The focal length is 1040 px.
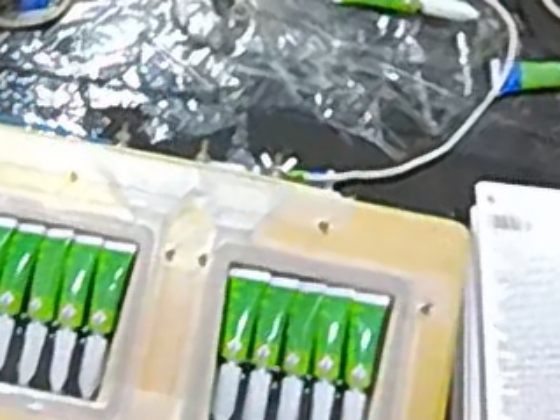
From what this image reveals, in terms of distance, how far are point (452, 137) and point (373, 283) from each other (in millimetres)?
110

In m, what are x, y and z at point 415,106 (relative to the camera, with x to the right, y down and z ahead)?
(0.077, -0.060, 0.621)

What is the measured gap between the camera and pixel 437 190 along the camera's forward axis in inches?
23.82

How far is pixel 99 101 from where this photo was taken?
601 millimetres

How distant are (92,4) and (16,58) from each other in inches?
2.16

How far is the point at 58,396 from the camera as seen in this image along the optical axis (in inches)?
20.50

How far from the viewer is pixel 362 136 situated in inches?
24.06

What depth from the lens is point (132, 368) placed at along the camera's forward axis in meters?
0.528

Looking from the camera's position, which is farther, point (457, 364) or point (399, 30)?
point (399, 30)

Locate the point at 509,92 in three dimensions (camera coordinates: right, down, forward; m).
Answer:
(0.131, -0.068, 0.628)

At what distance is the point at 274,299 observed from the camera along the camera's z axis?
1.806 ft

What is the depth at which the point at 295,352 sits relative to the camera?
1.787 feet

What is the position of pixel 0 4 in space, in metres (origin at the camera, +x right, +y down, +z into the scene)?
(-0.162, -0.120, 0.595)

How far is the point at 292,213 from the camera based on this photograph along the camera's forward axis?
56.1 cm

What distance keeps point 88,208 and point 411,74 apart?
0.209 meters

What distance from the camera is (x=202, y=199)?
55.1 centimetres

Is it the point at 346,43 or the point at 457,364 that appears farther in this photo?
the point at 346,43

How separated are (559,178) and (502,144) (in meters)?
0.036

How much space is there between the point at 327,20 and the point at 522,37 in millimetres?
114

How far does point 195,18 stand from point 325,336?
202 mm
